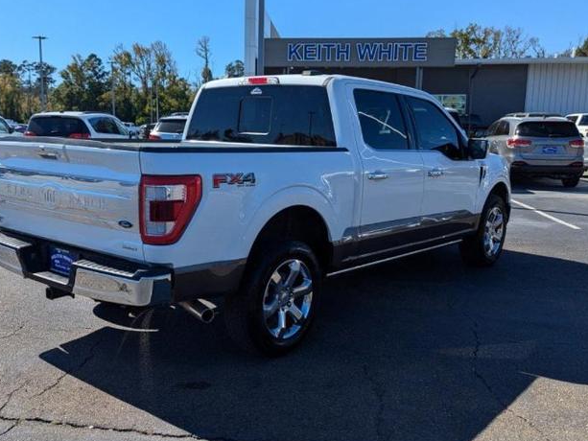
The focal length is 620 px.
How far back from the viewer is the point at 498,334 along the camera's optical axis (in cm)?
527

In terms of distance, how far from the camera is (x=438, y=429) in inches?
144

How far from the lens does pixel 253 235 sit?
4171 mm

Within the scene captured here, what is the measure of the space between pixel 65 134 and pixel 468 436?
13.4 meters

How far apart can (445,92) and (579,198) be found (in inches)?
638

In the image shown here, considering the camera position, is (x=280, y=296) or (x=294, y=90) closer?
(x=280, y=296)

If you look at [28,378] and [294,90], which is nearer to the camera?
[28,378]

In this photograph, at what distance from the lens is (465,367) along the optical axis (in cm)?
453

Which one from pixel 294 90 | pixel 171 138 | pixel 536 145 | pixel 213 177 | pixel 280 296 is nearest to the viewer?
pixel 213 177

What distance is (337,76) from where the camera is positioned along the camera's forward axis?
547 centimetres

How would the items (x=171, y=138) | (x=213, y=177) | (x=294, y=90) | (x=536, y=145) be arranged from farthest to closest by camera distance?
(x=536, y=145)
(x=171, y=138)
(x=294, y=90)
(x=213, y=177)

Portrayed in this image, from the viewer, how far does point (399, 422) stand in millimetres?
3713

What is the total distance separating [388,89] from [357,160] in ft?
3.36

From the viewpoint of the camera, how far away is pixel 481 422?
148 inches

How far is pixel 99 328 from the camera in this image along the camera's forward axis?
5.04 metres

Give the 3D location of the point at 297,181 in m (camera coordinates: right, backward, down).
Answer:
(0.02, -4.47, -0.28)

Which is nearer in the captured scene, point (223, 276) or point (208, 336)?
point (223, 276)

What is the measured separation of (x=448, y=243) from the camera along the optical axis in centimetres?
676

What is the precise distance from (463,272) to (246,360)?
12.2ft

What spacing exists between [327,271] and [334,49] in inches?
731

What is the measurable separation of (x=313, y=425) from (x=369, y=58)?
66.2 feet

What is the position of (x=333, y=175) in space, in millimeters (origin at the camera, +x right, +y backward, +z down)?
(298, -4847, -345)

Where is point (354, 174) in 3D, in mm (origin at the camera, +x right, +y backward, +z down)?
(482, -5081, -368)
